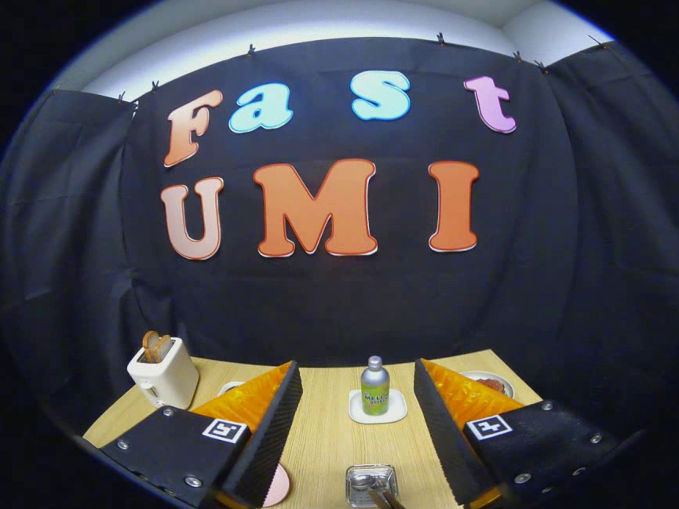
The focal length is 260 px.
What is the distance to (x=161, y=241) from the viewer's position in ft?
2.708

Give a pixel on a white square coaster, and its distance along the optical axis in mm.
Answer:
(396, 409), 471 mm

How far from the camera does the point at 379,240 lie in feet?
2.379

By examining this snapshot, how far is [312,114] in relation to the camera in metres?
0.682

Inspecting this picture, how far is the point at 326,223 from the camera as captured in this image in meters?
0.729

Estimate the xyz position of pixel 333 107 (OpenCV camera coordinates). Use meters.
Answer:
(-0.028, -0.522, 0.672)

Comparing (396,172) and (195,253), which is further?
(195,253)

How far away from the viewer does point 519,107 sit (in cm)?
59.2

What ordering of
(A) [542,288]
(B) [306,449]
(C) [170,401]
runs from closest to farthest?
(B) [306,449]
(C) [170,401]
(A) [542,288]

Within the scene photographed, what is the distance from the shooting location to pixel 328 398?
1.807ft

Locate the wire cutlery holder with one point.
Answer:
(371, 484)

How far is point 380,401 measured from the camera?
0.451m

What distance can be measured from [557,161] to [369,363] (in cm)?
96.6

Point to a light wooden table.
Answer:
(319, 445)

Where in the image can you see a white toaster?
(164, 372)

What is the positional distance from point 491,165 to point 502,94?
353mm

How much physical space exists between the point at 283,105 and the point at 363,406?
990mm

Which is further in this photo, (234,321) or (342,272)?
(234,321)

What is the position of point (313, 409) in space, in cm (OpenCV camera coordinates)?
(-6.9, 42.0, 50.2)

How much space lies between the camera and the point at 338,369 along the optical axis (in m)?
0.688

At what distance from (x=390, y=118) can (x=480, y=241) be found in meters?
0.510

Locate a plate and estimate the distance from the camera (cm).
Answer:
(507,385), 43.7 cm
